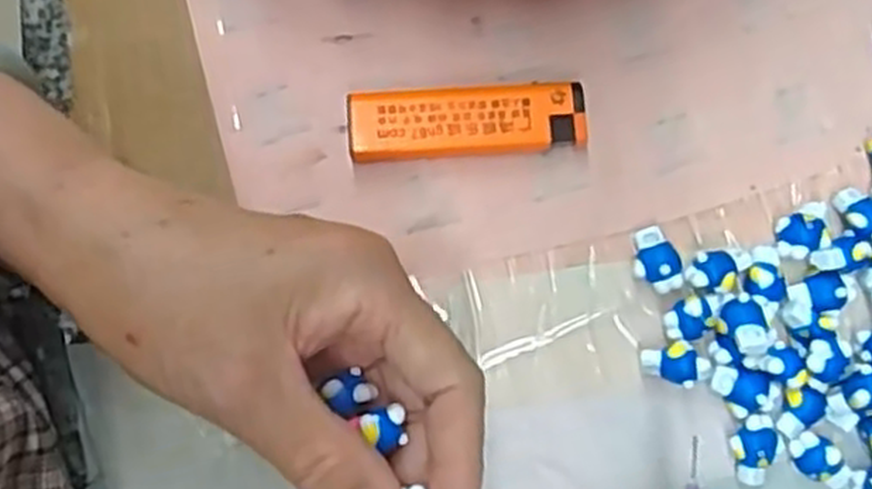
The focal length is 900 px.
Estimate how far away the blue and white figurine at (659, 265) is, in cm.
30.2
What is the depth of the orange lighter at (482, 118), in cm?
30.8
